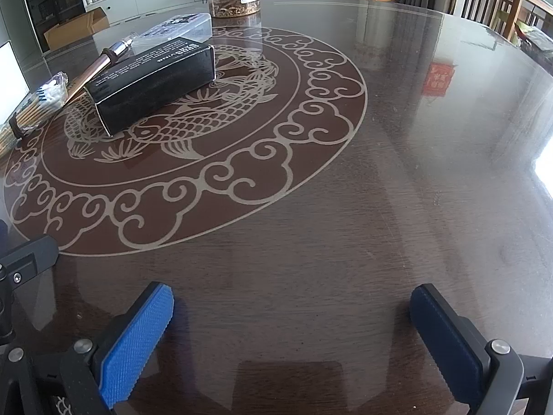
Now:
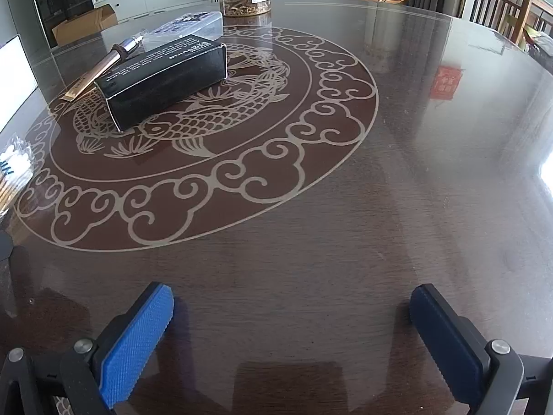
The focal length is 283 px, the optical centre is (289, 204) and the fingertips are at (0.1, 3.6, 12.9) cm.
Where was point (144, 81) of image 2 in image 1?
[133, 84]
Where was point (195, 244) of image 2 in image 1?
[184, 247]
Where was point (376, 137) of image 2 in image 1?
[365, 135]
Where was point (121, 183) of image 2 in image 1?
[112, 187]
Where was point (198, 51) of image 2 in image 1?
[186, 53]
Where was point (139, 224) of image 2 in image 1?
[129, 228]
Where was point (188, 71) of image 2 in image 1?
[176, 73]
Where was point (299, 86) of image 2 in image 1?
[287, 86]
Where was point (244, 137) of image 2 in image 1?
[232, 139]
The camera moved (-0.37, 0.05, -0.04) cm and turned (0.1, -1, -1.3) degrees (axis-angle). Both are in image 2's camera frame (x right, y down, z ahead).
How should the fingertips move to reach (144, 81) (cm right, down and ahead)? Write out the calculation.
In image 1: (133, 84)
Lens distortion: too large to triangulate
Estimated depth ≈ 17.0 cm
Right of the camera ≈ -10.5 cm
Down from the camera ≈ -8.9 cm
Offset = (right, down, depth) − fingertips = (-10.5, -8.9, 17.0) − (0.1, 3.6, 12.9) = (-10.6, -12.5, 4.1) cm
If I closed now, would that point be between the fingertips? no
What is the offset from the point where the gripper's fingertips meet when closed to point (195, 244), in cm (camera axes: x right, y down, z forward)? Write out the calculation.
In image 1: (184, 247)
Lens distortion: small
Without the rotation = (184, 247) rotated by (-0.1, 1, 1.3) degrees = (189, 245)
Disparity in x = 189 − 195 = -6 px, too small to triangulate
Estimated depth ≈ 13.1 cm
Right of the camera ≈ -4.6 cm
Down from the camera ≈ 2.0 cm
Offset = (right, down, depth) − fingertips = (-4.6, 2.0, 13.1) − (0.1, 3.6, 12.9) = (-4.7, -1.6, 0.2) cm
If I closed now, would that point be between the fingertips? maybe
